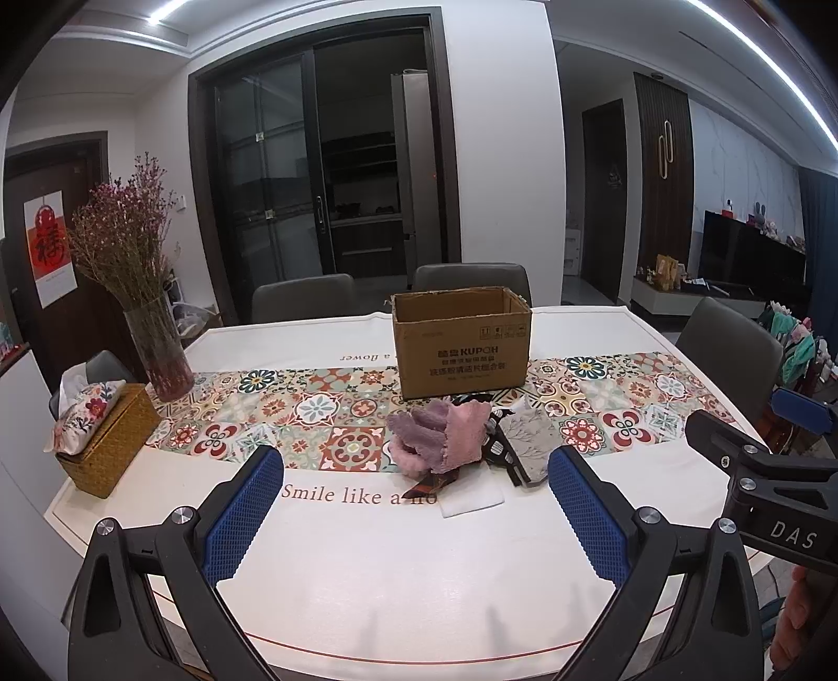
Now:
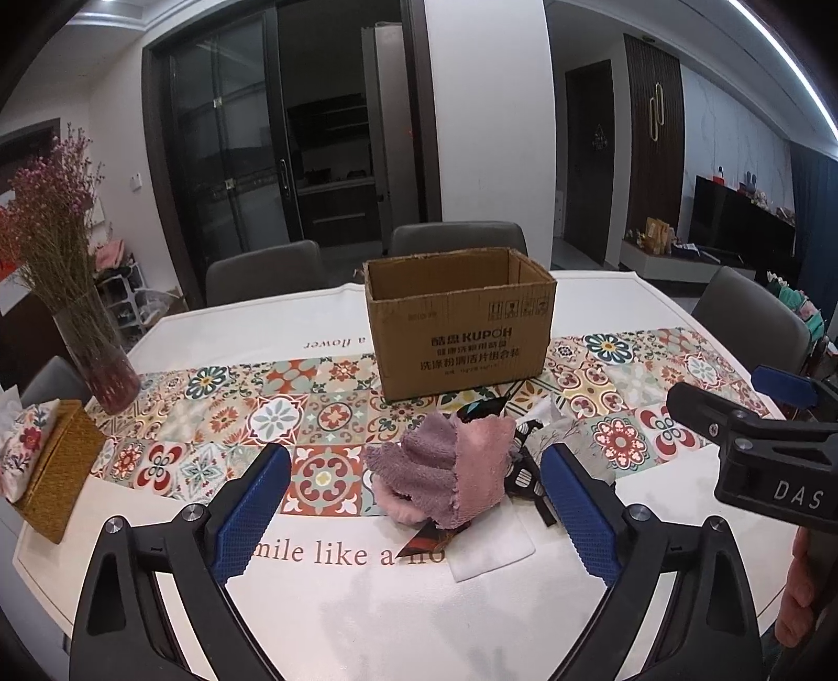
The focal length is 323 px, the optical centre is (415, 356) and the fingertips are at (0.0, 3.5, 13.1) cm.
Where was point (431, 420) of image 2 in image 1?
[433, 403]
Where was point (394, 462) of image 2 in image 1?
[405, 423]
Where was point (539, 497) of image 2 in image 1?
[510, 465]
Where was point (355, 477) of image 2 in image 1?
[377, 447]
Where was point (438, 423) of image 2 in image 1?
[437, 404]
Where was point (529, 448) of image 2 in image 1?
[502, 427]
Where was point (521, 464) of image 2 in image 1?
[495, 437]
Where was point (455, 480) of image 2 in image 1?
[445, 438]
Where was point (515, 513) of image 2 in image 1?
[492, 475]
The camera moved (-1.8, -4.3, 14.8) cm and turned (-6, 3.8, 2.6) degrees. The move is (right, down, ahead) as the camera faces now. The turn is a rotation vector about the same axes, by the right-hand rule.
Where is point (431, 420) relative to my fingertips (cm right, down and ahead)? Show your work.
Match in image 1: (433, 403)
Lens distortion: small
With the camera's turn undone = (433, 403) rotated by (6, -3.8, -2.6) degrees = (413, 368)
Disparity in y = 368 − 420 = -52 px
Pixels from centre = 368 − 356 = 12 px
Depth = (focal length × move down − pixels from centre × move ahead) ÷ disparity = (323 × (-4.3) − 12 × 14.8) ÷ (-52) = (-1388.9 − 177.6) ÷ (-52) = -1566.5 ÷ (-52) = 30.1 cm
Right of the camera ≈ 1.6 cm
Down from the camera ≈ 6.1 cm
From the fingertips = (right, down, depth) − fingertips = (1.6, 6.1, 30.1) − (0.0, 3.5, 13.1) = (1.6, 2.6, 17.0) cm
Would the fingertips close on that exact spot? no
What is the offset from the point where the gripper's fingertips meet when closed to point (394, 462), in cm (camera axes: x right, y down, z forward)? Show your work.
Match in image 1: (405, 423)
Lens distortion: small
With the camera's turn undone = (405, 423) rotated by (6, -3.8, -2.6) degrees = (386, 389)
Disparity in y = 389 − 462 = -73 px
Pixels from centre = 389 − 356 = 33 px
Depth = (focal length × move down − pixels from centre × move ahead) ÷ disparity = (323 × (-4.3) − 33 × 14.8) ÷ (-73) = (-1388.9 − 488.4) ÷ (-73) = -1877.3 ÷ (-73) = 25.7 cm
Right of the camera ≈ -1.8 cm
Down from the camera ≈ 8.8 cm
From the fingertips = (right, down, depth) − fingertips = (-1.8, 8.8, 25.7) − (0.0, 3.5, 13.1) = (-1.8, 5.3, 12.6) cm
Would the fingertips close on that exact spot? no
